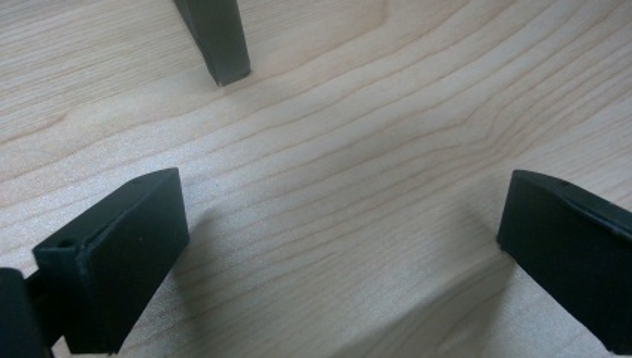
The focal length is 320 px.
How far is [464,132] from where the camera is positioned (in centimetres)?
14.8

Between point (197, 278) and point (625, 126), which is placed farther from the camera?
point (625, 126)

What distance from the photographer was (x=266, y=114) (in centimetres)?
14.9

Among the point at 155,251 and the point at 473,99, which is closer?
the point at 155,251

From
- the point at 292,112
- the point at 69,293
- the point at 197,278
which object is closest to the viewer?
the point at 69,293

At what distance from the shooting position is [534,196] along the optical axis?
83mm

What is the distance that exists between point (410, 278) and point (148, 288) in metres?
0.09

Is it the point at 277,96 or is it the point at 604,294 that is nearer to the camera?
the point at 604,294

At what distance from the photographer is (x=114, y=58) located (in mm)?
157

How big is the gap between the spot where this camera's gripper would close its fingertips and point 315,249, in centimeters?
2.7

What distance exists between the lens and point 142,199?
0.07 m

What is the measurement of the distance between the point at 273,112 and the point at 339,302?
86 mm

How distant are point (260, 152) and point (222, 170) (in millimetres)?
18

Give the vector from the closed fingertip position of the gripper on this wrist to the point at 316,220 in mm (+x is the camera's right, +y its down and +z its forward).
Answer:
(-10, 10, 17)

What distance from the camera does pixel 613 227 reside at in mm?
64

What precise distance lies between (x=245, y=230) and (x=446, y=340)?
0.280 feet

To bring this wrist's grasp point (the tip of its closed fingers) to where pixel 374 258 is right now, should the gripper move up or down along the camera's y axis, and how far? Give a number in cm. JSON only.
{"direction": "down", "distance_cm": 2.4}

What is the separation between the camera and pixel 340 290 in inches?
4.81

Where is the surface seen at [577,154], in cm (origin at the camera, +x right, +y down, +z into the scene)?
(11.9, -1.1, 14.4)

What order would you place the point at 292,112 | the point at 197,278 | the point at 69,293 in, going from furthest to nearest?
the point at 292,112
the point at 197,278
the point at 69,293

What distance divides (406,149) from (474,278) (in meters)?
0.06

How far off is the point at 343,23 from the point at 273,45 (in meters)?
0.04

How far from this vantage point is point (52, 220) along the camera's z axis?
0.419 ft

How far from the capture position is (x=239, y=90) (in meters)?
0.15

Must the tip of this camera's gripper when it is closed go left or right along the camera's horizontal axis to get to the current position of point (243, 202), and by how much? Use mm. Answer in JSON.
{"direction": "left", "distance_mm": 39}

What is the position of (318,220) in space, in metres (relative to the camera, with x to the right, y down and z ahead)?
(0.002, 0.016, 0.130)

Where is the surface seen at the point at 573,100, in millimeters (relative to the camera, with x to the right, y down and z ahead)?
(127, -38, 157)
